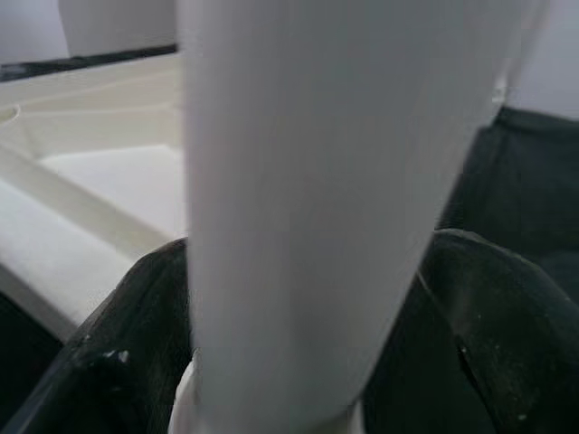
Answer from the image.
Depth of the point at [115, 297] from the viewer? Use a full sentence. The distance between the lens and the point at [115, 297] is 6.5 cm.
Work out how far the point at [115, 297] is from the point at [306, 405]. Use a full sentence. From the point at [115, 297] to the point at [306, 405] it is 3.9 cm.
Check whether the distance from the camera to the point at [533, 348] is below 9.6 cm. yes
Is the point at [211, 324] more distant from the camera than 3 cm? yes
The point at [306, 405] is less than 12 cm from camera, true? yes
